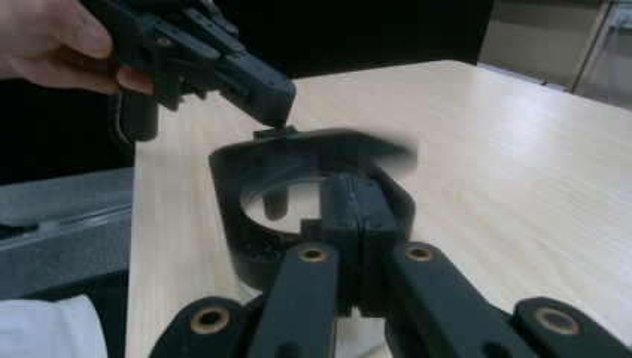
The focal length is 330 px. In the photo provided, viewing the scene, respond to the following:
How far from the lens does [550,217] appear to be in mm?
248

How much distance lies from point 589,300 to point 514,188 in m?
0.115

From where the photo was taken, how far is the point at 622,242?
8.84 inches

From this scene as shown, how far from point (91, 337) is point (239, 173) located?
258 millimetres

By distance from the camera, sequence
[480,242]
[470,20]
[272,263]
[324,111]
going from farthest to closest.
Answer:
[470,20]
[324,111]
[480,242]
[272,263]

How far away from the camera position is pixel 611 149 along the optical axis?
338mm

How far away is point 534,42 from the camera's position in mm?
1890

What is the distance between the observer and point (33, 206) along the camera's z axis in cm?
134.6

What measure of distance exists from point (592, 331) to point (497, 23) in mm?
2530

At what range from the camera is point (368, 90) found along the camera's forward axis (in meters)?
0.507

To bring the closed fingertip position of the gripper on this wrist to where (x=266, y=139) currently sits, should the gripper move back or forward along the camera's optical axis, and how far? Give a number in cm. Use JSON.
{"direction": "forward", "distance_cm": 5.5}

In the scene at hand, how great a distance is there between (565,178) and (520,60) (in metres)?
2.105

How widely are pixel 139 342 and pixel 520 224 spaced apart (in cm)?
26.2

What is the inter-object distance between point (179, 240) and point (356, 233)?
0.641ft

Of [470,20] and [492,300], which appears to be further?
[470,20]

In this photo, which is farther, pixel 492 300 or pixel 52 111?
pixel 52 111

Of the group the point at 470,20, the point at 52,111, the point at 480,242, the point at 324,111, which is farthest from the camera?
the point at 470,20

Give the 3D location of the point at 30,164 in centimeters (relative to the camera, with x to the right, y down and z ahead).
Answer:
(-97.0, -4.7, 109.6)

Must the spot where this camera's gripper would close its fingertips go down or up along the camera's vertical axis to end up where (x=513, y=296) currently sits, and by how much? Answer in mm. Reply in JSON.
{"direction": "down", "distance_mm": 62}

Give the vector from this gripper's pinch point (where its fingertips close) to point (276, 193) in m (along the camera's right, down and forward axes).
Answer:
(-0.025, 0.000, 0.026)

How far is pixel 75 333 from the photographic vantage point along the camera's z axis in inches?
11.09

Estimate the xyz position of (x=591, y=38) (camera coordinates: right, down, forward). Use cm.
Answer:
(135.9, -69.4, 158.8)

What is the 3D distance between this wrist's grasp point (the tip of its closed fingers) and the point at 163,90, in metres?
0.117

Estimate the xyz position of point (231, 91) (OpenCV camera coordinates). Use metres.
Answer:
(-0.044, -0.046, 0.172)

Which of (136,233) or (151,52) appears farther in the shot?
(136,233)

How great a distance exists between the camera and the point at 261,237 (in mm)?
96

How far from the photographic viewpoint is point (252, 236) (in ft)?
0.314
